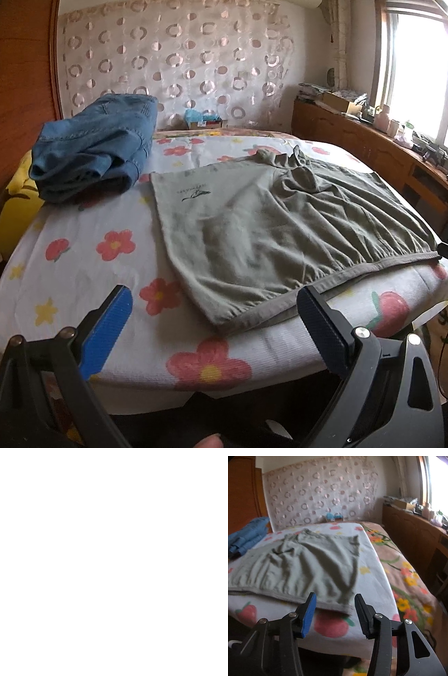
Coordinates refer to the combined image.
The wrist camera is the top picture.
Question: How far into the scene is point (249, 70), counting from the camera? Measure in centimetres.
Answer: 167.1

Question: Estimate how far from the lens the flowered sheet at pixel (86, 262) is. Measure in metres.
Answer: 0.175

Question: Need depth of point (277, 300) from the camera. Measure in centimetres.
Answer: 14.9

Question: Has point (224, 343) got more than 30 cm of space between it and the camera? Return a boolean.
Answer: False

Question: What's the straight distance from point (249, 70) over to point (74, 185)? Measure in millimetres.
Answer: 2110

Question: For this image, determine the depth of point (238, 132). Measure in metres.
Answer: 1.404

